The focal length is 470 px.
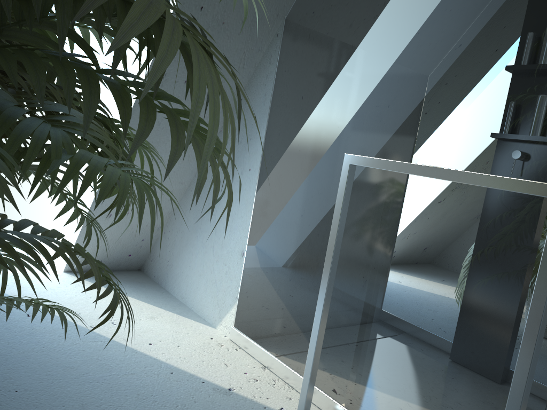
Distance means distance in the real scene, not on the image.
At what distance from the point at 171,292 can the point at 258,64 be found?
1.26 metres

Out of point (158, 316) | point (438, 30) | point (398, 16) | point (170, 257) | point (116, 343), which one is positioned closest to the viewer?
point (438, 30)

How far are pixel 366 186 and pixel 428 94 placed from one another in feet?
1.10

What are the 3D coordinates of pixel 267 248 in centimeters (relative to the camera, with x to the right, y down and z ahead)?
(-2, 17, 189)

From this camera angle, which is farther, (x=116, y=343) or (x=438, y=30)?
(x=116, y=343)

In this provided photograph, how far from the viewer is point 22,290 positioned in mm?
2204

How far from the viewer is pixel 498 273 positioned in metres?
1.17

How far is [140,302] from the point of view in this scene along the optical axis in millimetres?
2305

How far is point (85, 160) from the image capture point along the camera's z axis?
0.48 metres

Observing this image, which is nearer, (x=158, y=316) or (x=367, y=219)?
(x=367, y=219)

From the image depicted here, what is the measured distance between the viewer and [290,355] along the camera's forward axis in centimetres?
175

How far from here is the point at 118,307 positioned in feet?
7.21

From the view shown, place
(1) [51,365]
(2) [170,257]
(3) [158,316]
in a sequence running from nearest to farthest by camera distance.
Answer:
(1) [51,365], (3) [158,316], (2) [170,257]

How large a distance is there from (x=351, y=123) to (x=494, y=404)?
0.91 meters

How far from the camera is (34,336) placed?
1781 mm

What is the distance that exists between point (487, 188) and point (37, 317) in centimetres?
176

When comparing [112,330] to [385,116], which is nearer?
[385,116]

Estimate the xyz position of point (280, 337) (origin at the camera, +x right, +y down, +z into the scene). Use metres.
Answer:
(0.03, 0.50, 1.80)

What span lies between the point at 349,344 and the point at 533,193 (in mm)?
773

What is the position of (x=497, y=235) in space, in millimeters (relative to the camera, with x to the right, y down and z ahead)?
(557, 76, 1178)

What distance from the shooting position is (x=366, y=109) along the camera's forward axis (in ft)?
5.04

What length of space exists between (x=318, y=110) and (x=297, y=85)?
16 cm

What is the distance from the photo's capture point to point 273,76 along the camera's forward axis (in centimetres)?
193
